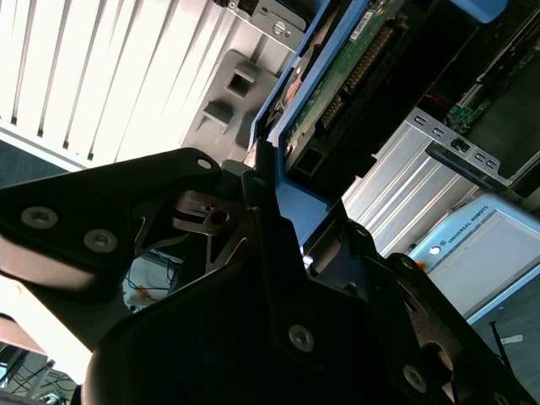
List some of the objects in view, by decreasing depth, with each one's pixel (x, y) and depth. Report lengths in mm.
- silver metal bracket: [440, 133], 313 mm
- silver metal bracket: [271, 18], 272 mm

